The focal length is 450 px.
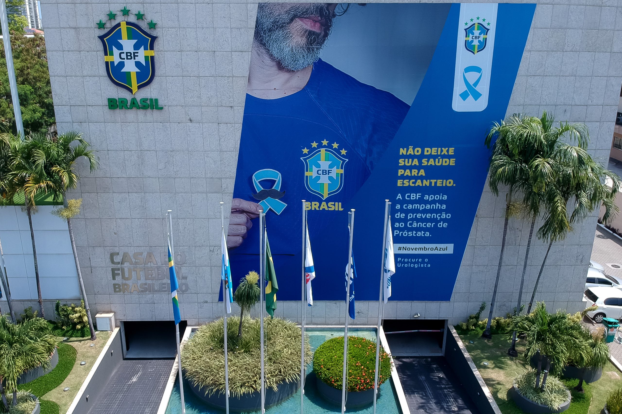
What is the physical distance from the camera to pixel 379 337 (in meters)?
12.9

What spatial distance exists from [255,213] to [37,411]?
9100mm

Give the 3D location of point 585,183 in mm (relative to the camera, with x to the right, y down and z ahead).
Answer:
(9046, -770, 14953)

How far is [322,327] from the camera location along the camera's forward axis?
18.0 metres

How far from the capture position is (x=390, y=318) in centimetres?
1828

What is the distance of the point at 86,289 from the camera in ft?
58.3

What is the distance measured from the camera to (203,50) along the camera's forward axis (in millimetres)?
15398

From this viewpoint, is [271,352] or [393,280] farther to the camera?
[393,280]

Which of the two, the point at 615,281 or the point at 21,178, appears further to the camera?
the point at 615,281

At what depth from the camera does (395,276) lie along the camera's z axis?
57.9 feet

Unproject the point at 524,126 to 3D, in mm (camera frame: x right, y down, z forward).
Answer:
(7036, -2653, 14906)

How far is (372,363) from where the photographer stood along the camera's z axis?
583 inches

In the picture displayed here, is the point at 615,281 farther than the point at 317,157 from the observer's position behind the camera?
Yes

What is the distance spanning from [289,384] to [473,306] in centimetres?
822

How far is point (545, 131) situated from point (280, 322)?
1131 centimetres

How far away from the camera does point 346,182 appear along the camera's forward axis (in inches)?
650

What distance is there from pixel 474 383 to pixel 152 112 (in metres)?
14.7

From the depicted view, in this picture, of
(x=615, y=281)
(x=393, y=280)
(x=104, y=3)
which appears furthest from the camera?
(x=615, y=281)

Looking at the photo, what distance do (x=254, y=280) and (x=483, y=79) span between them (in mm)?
10379

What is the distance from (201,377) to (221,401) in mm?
995

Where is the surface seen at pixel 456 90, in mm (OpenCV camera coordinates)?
(5056, -4057, 15734)

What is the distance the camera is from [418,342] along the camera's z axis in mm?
19266

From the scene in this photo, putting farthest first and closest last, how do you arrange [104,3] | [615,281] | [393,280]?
[615,281] → [393,280] → [104,3]
